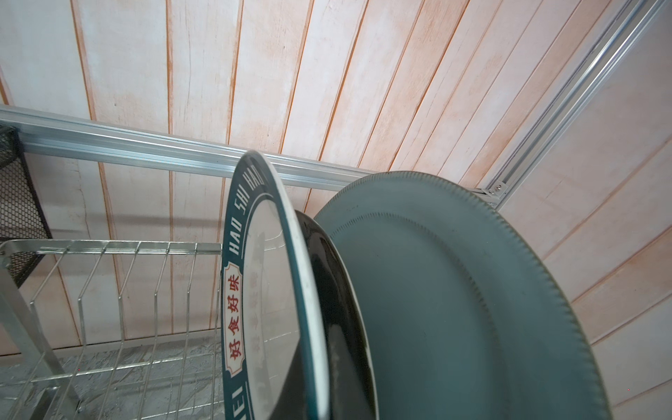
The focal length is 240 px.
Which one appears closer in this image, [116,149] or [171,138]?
[116,149]

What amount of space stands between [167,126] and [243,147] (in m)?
0.09

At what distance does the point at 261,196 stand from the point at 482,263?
128mm

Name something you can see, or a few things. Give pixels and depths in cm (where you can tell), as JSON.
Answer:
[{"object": "lettered plate", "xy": [262, 290]}, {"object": "glossy black plate", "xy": [329, 277]}, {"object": "grey-teal plate", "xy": [455, 290], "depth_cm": 12.3}]

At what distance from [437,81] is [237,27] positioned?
0.964 ft

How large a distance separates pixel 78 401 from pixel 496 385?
18.02 inches

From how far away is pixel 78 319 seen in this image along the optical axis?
1.312 ft

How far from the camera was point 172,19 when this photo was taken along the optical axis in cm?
24.2

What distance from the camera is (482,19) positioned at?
1.089ft

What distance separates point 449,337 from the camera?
0.393ft

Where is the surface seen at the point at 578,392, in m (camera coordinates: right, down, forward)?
(0.084, 0.056, 0.076)

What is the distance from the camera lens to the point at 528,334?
0.09 metres

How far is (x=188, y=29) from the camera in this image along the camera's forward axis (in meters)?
0.25

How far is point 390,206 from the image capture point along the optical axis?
0.17m

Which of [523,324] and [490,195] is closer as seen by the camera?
[523,324]

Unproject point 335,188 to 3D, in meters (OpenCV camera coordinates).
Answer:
(0.024, -0.026, 0.371)

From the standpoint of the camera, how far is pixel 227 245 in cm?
21.3

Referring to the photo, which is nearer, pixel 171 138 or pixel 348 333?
pixel 348 333
